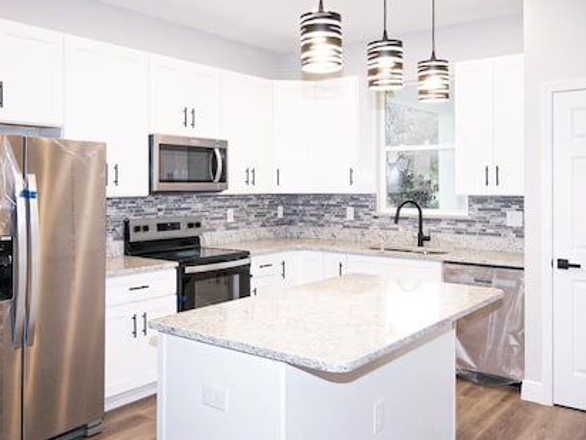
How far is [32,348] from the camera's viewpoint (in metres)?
2.96

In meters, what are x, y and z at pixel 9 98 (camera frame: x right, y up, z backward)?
(-1.66, 0.71, -3.28)

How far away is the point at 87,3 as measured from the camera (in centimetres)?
399

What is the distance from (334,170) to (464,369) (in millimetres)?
2008

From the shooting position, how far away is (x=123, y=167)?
3.92 m

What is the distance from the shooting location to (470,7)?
164 inches

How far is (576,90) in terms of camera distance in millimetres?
3515

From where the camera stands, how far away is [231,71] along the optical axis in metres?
4.79

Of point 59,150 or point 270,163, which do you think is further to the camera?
point 270,163

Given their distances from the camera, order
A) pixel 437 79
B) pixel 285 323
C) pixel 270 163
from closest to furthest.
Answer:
pixel 285 323
pixel 437 79
pixel 270 163

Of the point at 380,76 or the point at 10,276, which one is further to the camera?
the point at 10,276

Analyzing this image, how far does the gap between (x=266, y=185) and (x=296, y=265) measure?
78 cm

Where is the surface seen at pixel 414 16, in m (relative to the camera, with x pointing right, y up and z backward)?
(0.97, 1.63, -4.39)

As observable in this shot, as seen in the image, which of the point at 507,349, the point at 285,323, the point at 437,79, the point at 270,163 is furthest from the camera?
the point at 270,163

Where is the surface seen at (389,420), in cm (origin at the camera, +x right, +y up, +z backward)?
(41, -86, -246)

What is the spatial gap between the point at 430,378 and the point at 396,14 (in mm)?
2871

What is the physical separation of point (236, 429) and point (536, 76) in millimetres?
2986

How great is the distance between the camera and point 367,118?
5127 mm

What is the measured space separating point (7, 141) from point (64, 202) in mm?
437

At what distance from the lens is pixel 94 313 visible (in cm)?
326

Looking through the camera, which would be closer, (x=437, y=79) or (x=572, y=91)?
(x=437, y=79)

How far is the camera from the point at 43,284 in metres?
2.99

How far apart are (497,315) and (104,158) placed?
2.82 meters
